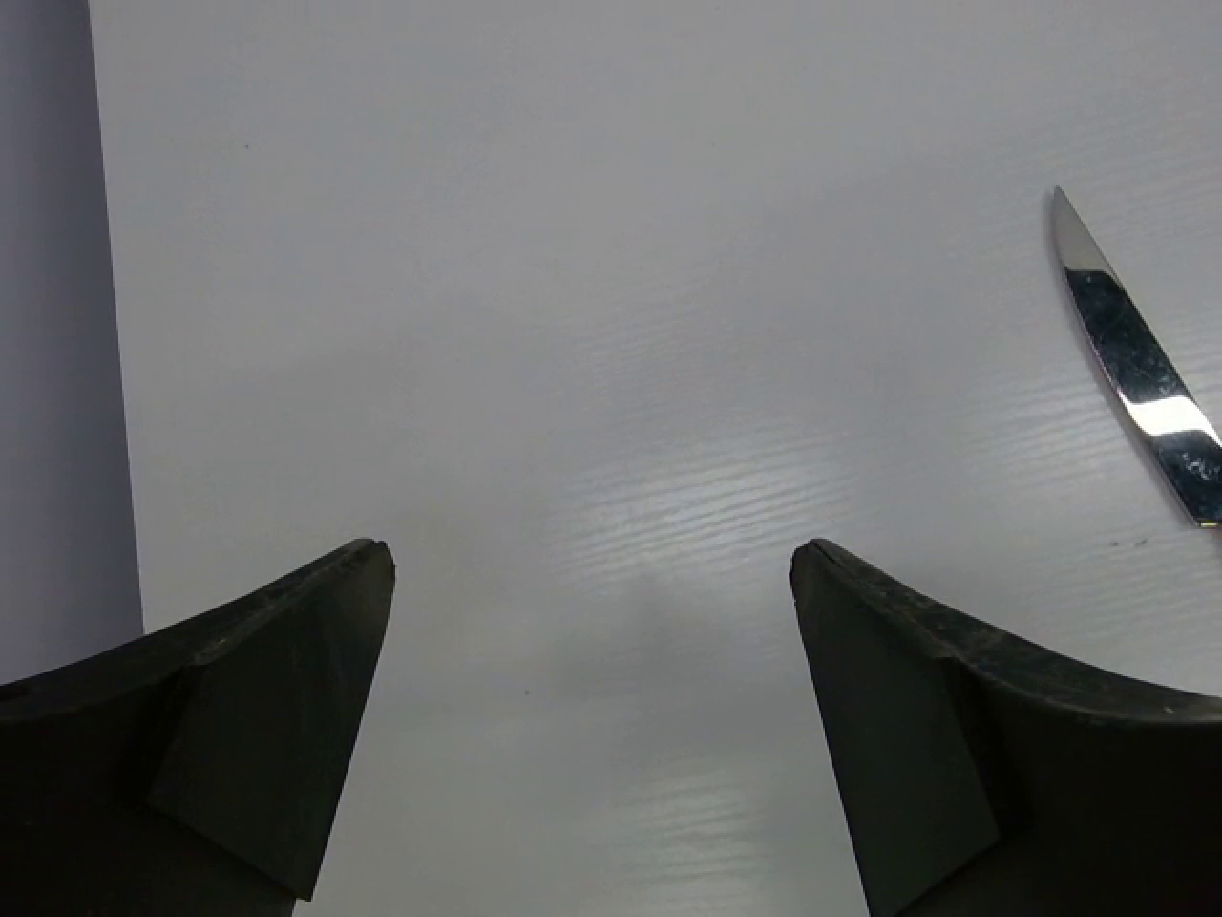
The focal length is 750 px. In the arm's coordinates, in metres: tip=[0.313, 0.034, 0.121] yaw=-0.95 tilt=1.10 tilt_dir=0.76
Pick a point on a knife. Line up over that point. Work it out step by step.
Knife: pixel (1156, 400)
Spot straight below the gripper: (685, 574)
Offset right in the picture ≈ 0.145 m
Offset up in the picture ≈ 0.048 m
Picture right, in the arm's axes = (cos(yaw), sin(yaw)) = (cos(-0.95), sin(-0.95)) = (0.582, -0.813)
Picture up, in the arm's axes = (-sin(yaw), cos(yaw)) = (0.813, 0.582)
Move = offset right × picture right + offset up × picture up = 0.145 × (0.582, -0.813) + 0.048 × (0.813, 0.582) = (0.123, -0.090) m
Goal = tip + move = (0.313, 0.034) + (0.123, -0.090) = (0.436, -0.056) m
Length of the move = √(0.123² + (-0.090)²) = 0.152 m
Lined up to begin with (within 0.02 m)? 0.152 ≥ 0.02, so no
